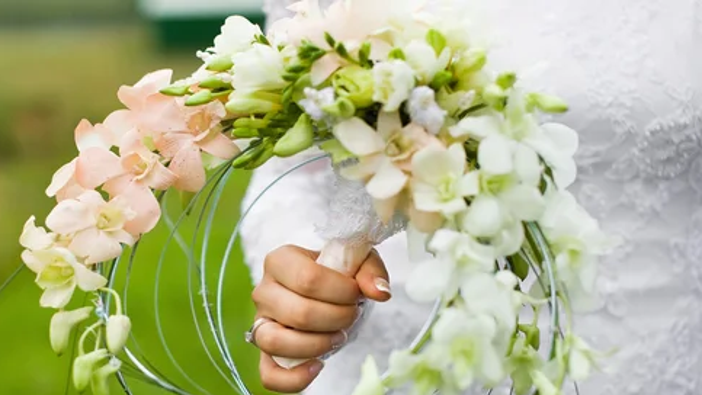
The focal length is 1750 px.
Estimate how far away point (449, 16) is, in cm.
97.4
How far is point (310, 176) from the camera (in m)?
1.356
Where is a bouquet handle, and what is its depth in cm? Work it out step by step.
Location: (339, 263)
Edges: (285, 368), (353, 241)
Span in pixels = √((353 − 285)² + (368 − 241)²) = 144 px
True span ≈ 9.1 cm
Depth = focal length × true span ÷ span in pixels = 1750 × 9.1 ÷ 144 = 110.6 cm
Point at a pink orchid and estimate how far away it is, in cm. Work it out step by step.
Location: (103, 222)
Edges: (48, 227), (159, 215)
Span in pixels = √((159 − 48)² + (227 − 215)²) = 112 px
True span ≈ 6.4 cm
Depth = focal length × true span ÷ span in pixels = 1750 × 6.4 ÷ 112 = 100.0 cm
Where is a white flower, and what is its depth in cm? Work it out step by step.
Location: (522, 143)
Edges: (458, 124), (573, 157)
Span in pixels = √((573 − 458)² + (157 − 124)²) = 120 px
True span ≈ 6.5 cm
Depth = focal length × true span ÷ span in pixels = 1750 × 6.5 ÷ 120 = 94.8 cm
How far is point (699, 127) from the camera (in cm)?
123.9
